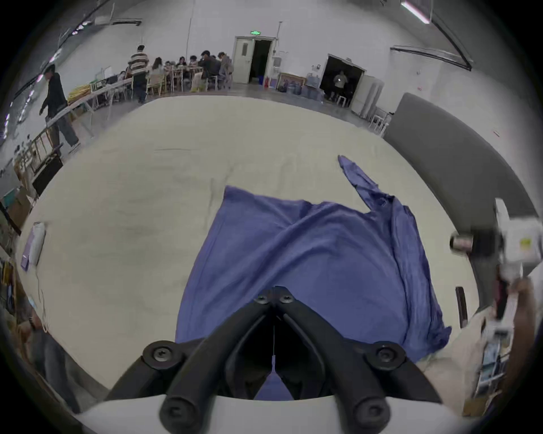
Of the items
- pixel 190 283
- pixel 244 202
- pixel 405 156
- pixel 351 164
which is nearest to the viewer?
pixel 190 283

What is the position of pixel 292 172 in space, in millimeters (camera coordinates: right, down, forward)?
(53, -118, 407)

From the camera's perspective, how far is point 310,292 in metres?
0.221

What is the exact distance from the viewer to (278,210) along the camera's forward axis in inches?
12.04

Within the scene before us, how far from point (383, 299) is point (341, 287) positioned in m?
0.097

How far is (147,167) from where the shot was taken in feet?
1.083

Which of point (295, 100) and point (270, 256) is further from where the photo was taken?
point (295, 100)

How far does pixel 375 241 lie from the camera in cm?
30.1

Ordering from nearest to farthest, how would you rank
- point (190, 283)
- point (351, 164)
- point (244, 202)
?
point (190, 283) < point (244, 202) < point (351, 164)

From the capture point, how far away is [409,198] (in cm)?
48.9

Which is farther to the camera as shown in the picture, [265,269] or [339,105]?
[339,105]

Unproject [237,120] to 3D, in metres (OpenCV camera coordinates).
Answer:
(-0.148, -0.419, 0.602)

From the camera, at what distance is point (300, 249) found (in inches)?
10.23

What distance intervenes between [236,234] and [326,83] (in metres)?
7.565

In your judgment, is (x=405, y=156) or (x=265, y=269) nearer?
(x=265, y=269)

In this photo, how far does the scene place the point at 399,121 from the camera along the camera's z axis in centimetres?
86.4

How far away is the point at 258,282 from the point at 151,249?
0.605 ft

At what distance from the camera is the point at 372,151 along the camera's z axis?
69.8 centimetres

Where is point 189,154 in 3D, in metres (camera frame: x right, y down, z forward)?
(-0.227, -0.174, 0.387)

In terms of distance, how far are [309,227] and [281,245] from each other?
69mm

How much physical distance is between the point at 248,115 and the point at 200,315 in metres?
0.792

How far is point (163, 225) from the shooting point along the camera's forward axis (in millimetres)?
245

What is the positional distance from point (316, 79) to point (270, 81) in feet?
5.543
